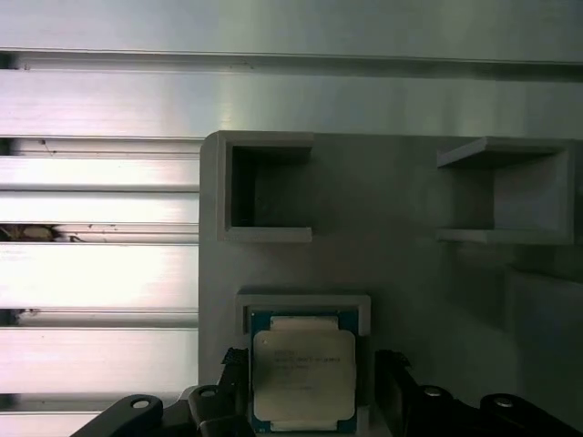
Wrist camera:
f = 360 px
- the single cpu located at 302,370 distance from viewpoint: 148 mm.
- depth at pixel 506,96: 169 mm.
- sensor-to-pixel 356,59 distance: 168 mm.
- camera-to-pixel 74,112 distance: 165 mm.
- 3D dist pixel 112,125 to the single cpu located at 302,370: 139 mm.
